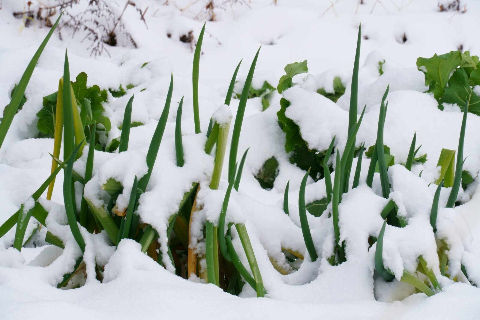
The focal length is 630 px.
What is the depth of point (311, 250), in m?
1.13
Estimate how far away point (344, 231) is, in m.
1.08
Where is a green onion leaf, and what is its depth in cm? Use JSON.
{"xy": [240, 121], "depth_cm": 105.2}
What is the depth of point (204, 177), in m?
1.11
